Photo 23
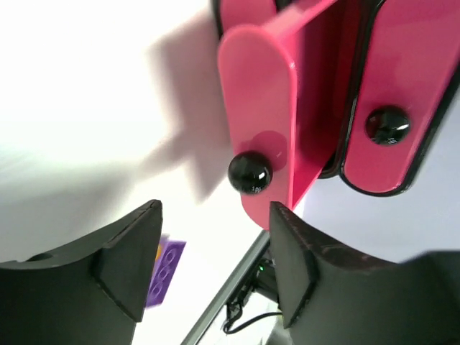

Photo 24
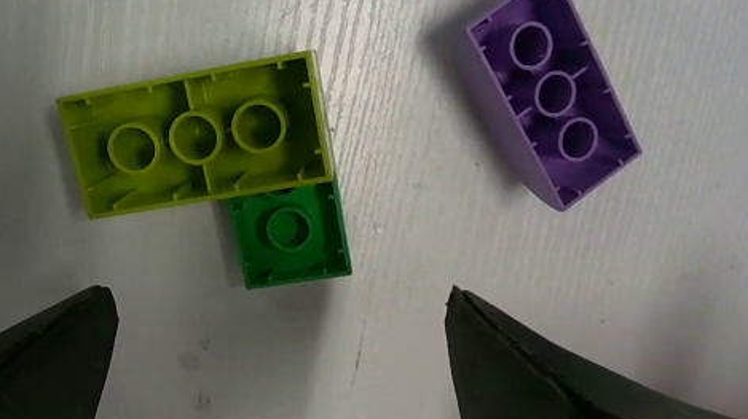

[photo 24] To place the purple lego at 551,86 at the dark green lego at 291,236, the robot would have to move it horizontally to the left in the image.
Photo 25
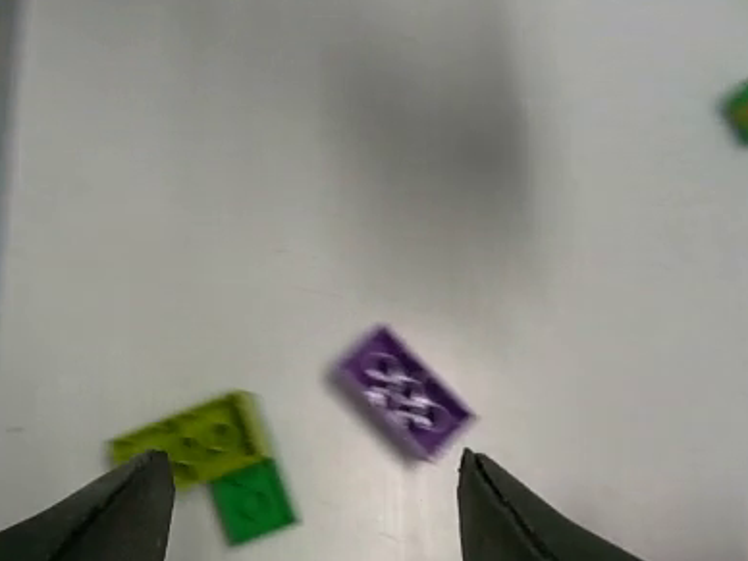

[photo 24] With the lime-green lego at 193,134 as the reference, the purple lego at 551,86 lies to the right in the picture.
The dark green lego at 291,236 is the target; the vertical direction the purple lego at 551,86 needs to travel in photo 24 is down.
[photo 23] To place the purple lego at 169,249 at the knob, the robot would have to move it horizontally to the right in the image.
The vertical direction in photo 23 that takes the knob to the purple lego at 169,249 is down.
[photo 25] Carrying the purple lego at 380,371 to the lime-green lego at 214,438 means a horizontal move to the left in the frame.
